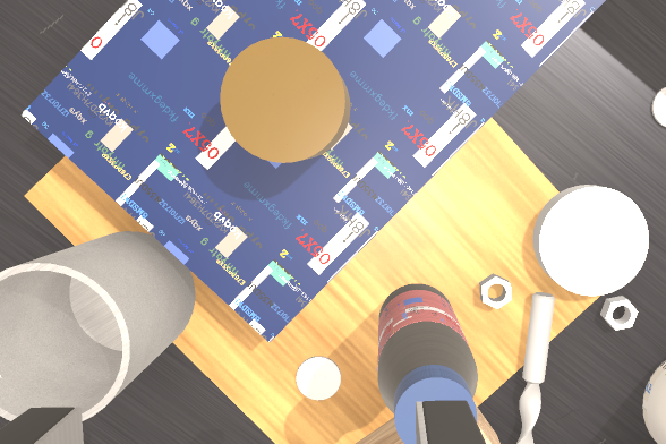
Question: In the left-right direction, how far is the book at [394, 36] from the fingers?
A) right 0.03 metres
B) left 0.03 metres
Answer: A) right 0.03 metres

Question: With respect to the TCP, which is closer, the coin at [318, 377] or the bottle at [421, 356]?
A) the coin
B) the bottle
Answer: B) the bottle

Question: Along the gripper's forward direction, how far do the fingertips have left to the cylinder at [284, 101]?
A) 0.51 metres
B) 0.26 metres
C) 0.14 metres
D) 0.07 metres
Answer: C) 0.14 metres

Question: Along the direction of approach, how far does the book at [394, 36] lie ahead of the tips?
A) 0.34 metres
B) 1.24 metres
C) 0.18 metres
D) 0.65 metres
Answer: C) 0.18 metres

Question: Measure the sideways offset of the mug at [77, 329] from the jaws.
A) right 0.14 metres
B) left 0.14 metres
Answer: B) left 0.14 metres

